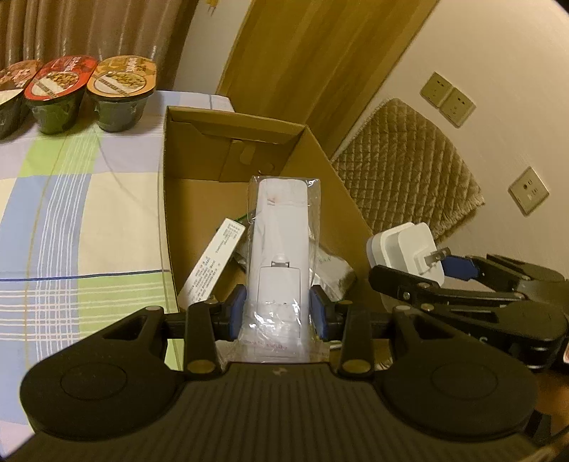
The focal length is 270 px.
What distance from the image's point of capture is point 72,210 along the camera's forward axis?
281 millimetres

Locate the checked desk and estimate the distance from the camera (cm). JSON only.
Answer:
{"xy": [71, 213], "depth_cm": 27.8}

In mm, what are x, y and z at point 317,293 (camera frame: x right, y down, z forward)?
(19, 34, 131)

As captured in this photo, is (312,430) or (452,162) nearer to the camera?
(312,430)

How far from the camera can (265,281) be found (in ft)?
0.501

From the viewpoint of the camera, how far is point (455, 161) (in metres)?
0.535

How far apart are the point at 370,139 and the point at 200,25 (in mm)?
801

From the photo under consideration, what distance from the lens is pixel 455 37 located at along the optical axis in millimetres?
487

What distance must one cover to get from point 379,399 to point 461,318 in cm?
7.7

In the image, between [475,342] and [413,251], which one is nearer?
[475,342]

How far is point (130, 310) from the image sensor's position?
251 millimetres

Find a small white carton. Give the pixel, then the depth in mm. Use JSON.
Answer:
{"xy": [213, 259], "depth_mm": 254}

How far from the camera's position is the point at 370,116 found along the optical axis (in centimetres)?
73.9

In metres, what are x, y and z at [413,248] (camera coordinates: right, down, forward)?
(0.095, 0.016, 0.172)

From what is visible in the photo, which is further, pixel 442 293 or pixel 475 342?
pixel 442 293

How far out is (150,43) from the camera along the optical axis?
993 millimetres

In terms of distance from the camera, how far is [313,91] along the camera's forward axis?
0.695 metres

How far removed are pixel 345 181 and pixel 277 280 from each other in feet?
2.396

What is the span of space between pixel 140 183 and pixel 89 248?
132 millimetres
